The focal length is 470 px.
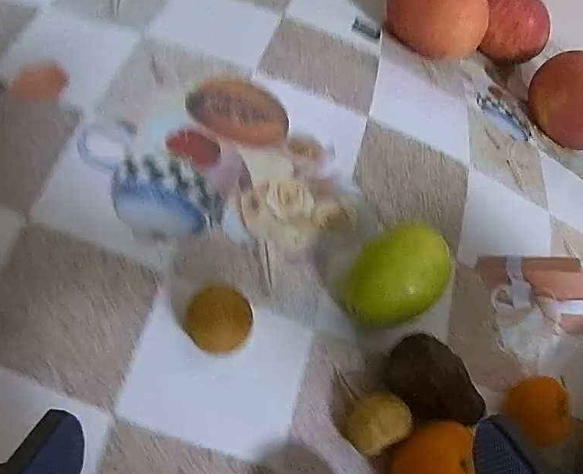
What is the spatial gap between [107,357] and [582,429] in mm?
256

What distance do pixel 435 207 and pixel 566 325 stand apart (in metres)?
0.110

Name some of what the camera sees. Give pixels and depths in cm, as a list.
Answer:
- green fruit [395, 272]: 18.2 cm

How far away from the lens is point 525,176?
280 millimetres

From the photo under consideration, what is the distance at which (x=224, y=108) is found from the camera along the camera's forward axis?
9.05 inches

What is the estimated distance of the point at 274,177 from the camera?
0.729 feet

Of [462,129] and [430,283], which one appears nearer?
[430,283]

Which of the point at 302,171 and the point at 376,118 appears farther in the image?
the point at 376,118

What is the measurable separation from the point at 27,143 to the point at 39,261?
0.198ft

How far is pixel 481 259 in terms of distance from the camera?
0.789ft

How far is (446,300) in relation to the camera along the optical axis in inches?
8.86

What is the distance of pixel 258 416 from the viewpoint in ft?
0.568

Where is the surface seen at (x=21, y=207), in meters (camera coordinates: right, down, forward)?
(-0.115, -0.014, 0.179)

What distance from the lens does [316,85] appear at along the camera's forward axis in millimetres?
254

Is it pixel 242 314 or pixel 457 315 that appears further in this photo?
pixel 457 315

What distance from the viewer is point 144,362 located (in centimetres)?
16.9

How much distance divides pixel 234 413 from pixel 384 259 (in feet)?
0.278

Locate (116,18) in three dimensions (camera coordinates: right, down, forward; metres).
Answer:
(-0.098, -0.127, 0.236)
